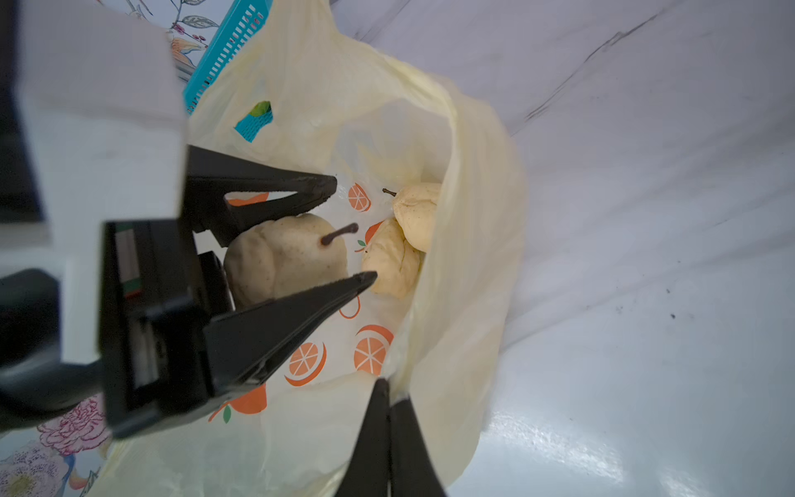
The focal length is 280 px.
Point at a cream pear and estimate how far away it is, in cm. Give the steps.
Pixel: (283, 254)
Endpoints: (226, 274), (341, 238)
Size in the image = sqrt((341 - 226)**2 + (274 - 238)**2) = 121 px
Real size ~ 6.2 cm
Distance from the camera = focal length * real size / size in the image = 280 * 6.2 / 121 = 14.3 cm
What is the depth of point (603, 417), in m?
0.233
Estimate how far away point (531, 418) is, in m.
0.261
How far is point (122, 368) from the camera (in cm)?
8.2
